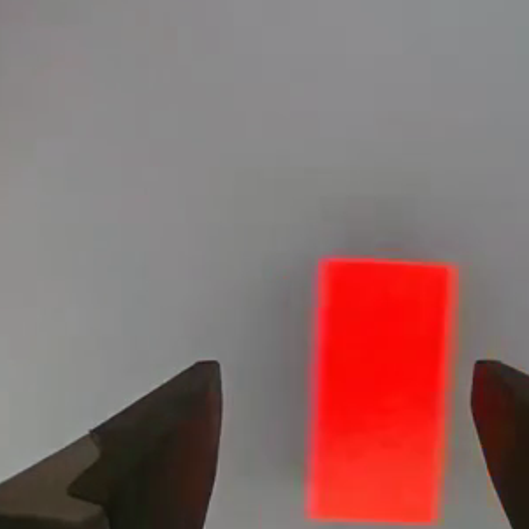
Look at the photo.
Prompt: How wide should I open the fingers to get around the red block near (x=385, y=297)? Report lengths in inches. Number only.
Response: 1.2

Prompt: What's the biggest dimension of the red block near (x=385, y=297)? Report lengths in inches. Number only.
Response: 2.4

